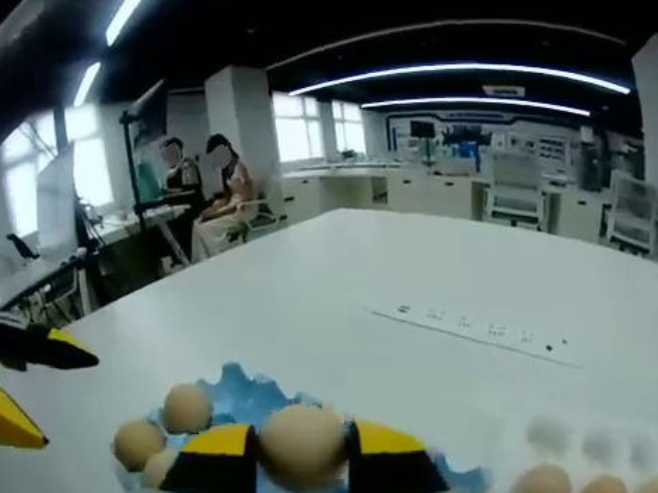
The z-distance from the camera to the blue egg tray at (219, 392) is 0.7 ft.
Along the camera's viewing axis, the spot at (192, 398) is 0.6 ft out.
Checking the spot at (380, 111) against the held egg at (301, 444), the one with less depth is the held egg at (301, 444).
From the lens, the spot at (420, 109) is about 20.1 ft away.
